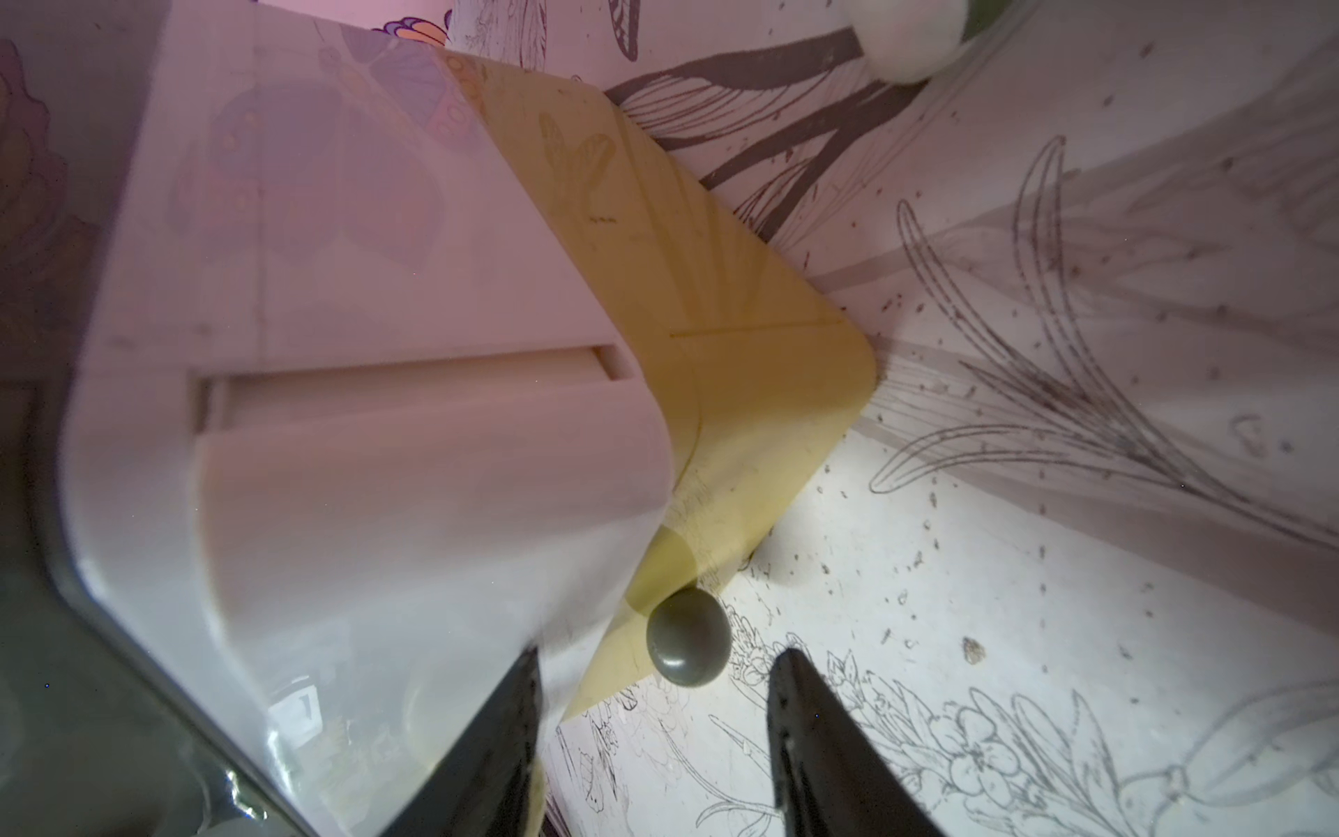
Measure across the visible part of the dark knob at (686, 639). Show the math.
Actual span: about 2.8 cm
Opposite edges: (651, 659), (727, 618)
Span in the image = sqrt((727 - 651)^2 + (659 - 618)^2) = 86 px
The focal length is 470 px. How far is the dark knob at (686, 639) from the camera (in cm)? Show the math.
Distance = focal length * actual span / span in the image = 470 * 2.8 / 86 = 15.3 cm
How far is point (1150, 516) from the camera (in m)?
0.088
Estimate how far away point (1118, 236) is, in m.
0.087
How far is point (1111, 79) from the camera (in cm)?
8.5
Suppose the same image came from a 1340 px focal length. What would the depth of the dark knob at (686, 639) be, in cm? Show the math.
Distance = focal length * actual span / span in the image = 1340 * 2.8 / 86 = 43.6 cm
